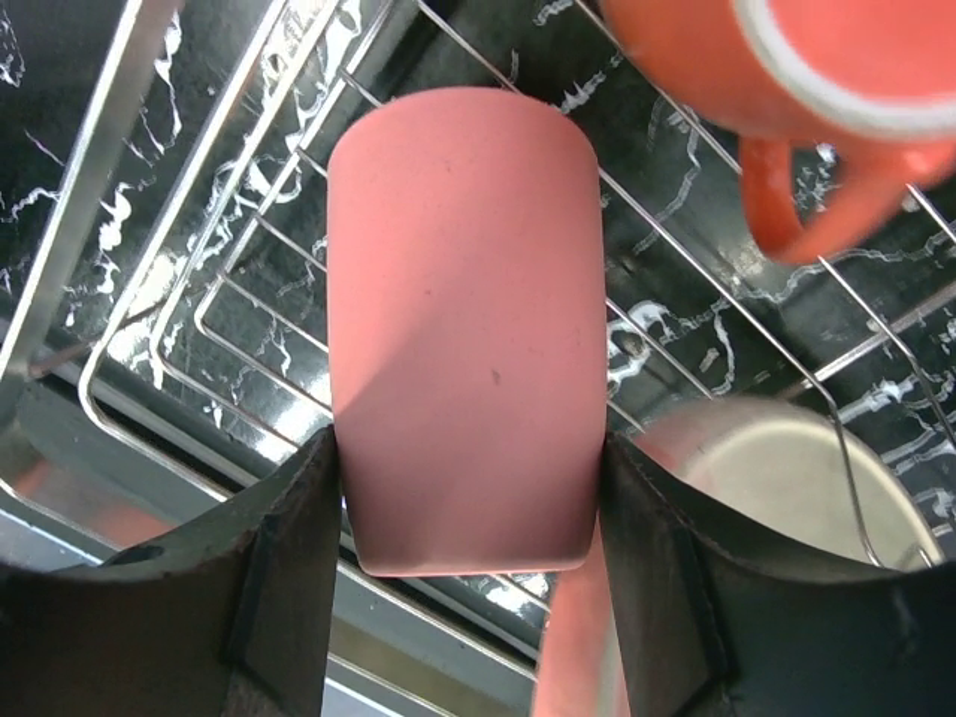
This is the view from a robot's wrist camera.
Which image half, left or right, should the arm drop a lid in so it is on the other side from the orange mug at (x=807, y=61)?
Left.

If x-coordinates increased from the right edge toward the left edge, would the orange mug at (x=807, y=61) have a lower x-coordinate than the pink mug at (x=466, y=330)?
Yes.

Where, left or right, would the pale round dish at (x=777, y=463) be in a left-right mirrored copy of the picture?
Left.

